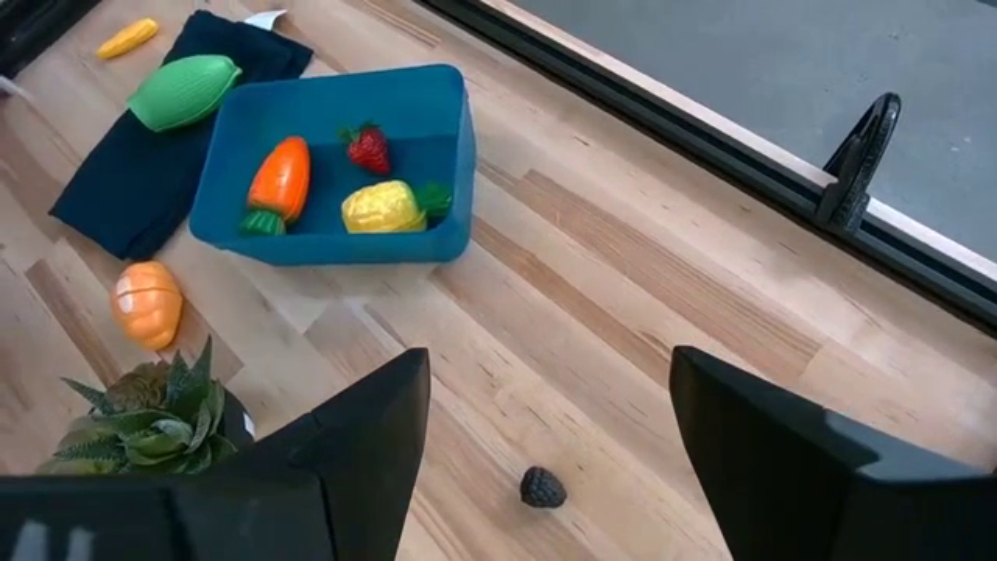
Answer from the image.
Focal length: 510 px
In the camera view, does sliding the dark berry at pixel <541, 490> toward the yellow pepper at pixel <382, 204> mean moving it left or right?

left

Does the carrot at pixel <278, 192> appear somewhere other than right of the photo's centre?

yes

If someone behind the camera can't find the dark berry at pixel <541, 490>, should I say check to the right or left of the yellow pepper at pixel <382, 204>?

right

